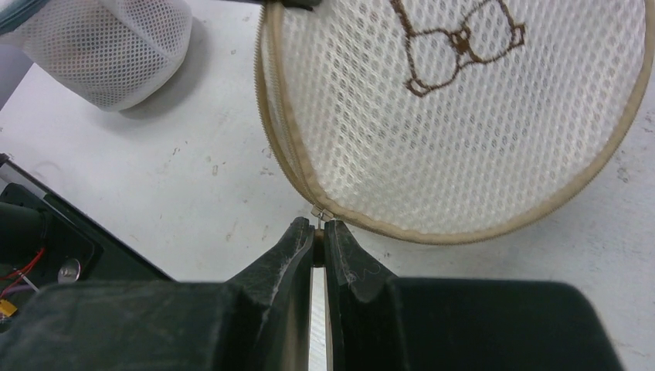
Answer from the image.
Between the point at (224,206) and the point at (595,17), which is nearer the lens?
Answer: Looks like the point at (595,17).
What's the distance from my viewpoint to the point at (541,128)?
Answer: Somewhere near 14.4 centimetres.
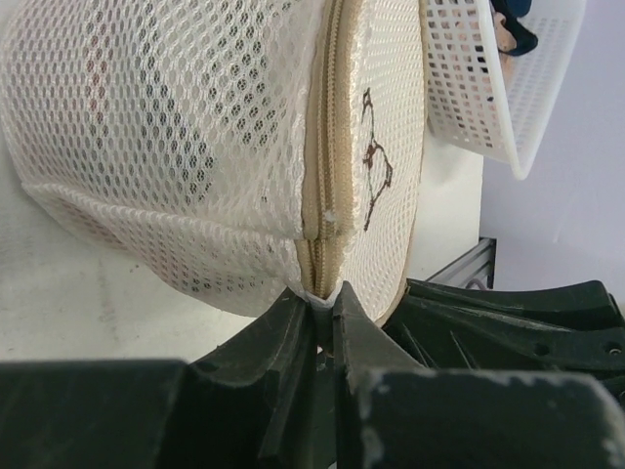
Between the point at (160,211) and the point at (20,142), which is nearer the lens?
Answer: Looks like the point at (160,211).
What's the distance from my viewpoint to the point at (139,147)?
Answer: Somewhere near 15.2 centimetres.
